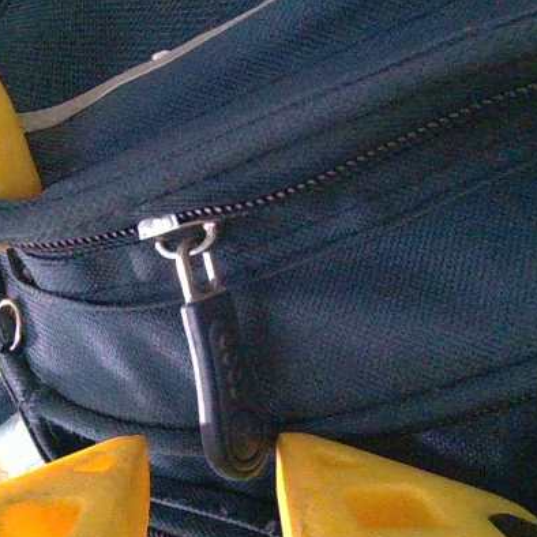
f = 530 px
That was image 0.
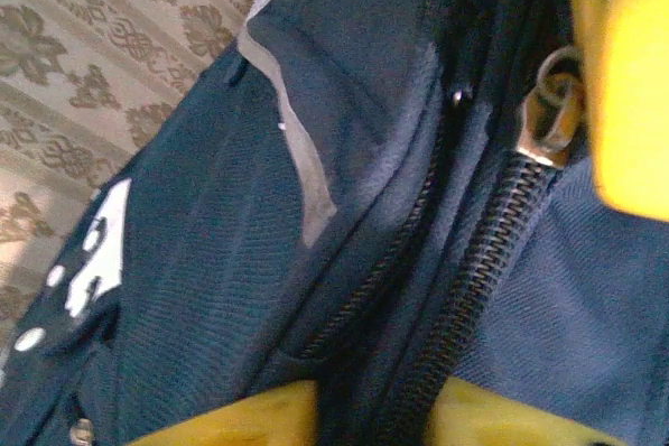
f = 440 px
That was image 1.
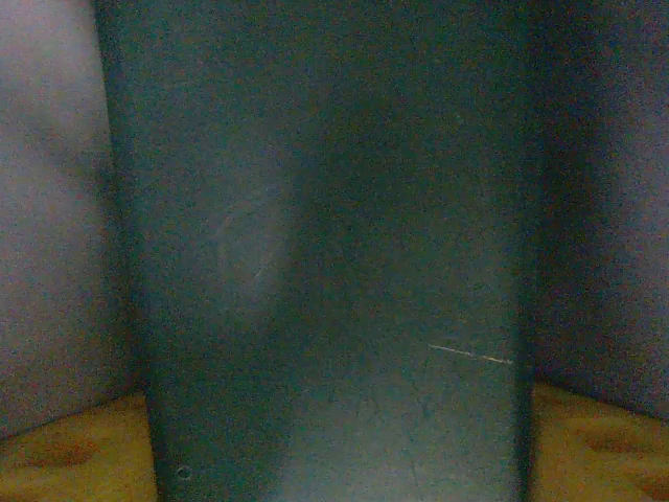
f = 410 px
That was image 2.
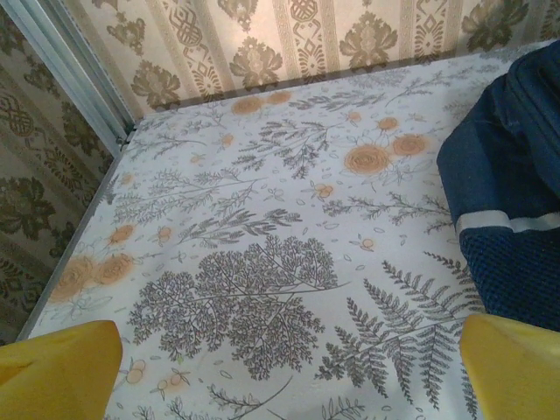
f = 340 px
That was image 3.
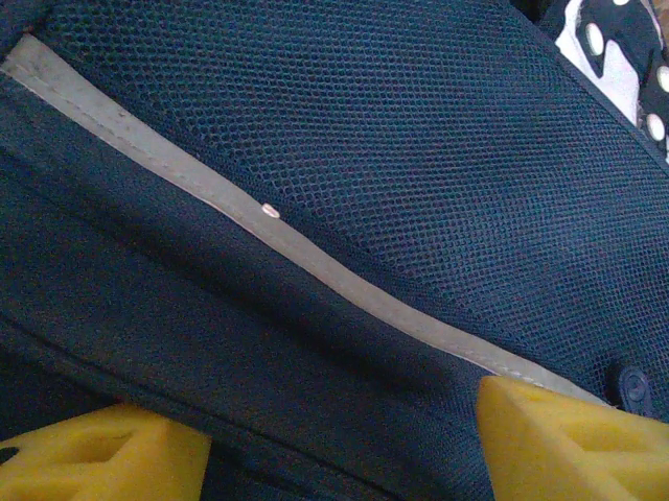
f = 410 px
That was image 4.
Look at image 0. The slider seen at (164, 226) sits four centimetres from the gripper's fingertips.
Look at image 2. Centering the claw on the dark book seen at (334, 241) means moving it zero centimetres to the left and four centimetres up.
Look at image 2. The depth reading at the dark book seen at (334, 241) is seven centimetres.
